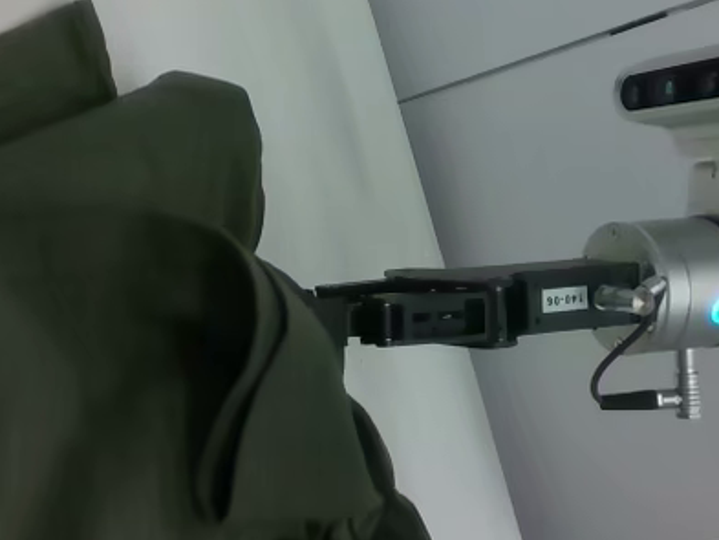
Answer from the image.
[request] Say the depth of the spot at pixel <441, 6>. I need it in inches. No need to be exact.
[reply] 33 in
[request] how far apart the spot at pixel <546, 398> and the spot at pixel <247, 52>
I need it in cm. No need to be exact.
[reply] 39 cm
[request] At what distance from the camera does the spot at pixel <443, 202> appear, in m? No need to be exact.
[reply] 0.86 m
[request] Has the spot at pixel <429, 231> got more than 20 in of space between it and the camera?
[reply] Yes
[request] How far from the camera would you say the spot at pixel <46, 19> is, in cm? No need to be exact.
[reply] 40 cm
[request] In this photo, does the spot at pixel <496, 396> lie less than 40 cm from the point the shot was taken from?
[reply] No
